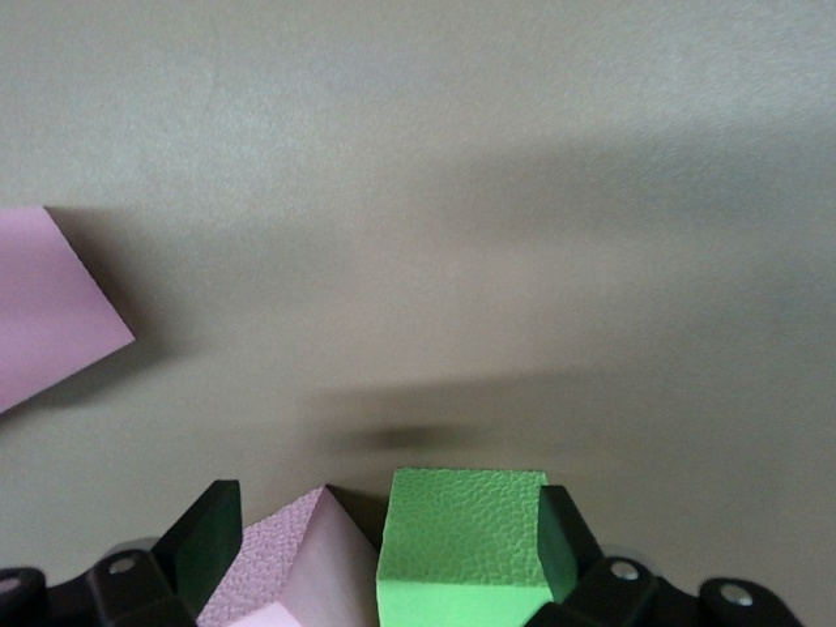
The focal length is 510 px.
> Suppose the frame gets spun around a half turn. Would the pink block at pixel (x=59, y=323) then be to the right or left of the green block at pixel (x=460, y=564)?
right
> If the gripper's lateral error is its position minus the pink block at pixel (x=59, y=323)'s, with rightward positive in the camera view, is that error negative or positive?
positive
